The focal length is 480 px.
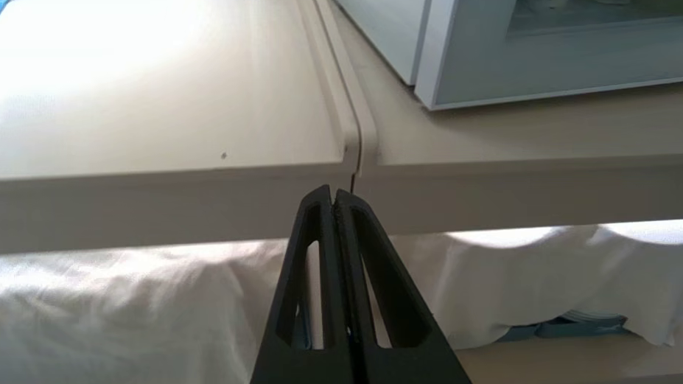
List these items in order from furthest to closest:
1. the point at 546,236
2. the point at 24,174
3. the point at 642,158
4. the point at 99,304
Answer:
1. the point at 546,236
2. the point at 99,304
3. the point at 642,158
4. the point at 24,174

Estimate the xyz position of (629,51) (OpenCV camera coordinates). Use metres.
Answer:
(0.284, -0.138, 0.525)

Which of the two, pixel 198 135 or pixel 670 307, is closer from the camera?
pixel 198 135

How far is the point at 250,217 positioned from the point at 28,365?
516mm

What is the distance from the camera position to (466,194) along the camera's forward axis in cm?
48.1

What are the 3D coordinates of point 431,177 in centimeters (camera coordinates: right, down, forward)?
(8.0, -1.2, 46.0)

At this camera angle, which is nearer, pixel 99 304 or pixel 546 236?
pixel 99 304

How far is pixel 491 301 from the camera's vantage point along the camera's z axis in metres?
0.776

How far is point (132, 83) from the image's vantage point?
51.7 cm

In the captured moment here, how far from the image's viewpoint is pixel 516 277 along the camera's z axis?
0.765 m

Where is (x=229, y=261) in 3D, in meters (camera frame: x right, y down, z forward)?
(-0.163, 0.101, 0.681)

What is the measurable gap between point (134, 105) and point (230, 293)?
0.312 metres

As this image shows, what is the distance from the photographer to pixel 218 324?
2.264 ft

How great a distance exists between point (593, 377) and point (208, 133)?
775mm

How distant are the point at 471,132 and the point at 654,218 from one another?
0.779 ft

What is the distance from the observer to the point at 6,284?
657 mm

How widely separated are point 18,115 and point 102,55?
0.469 feet

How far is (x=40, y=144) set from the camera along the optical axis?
0.424 meters

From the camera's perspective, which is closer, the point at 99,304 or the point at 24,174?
the point at 24,174

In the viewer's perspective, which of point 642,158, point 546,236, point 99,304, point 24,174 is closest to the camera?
point 24,174

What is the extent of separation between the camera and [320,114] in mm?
489

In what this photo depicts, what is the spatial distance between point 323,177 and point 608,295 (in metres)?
0.613

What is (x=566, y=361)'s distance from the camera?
862mm
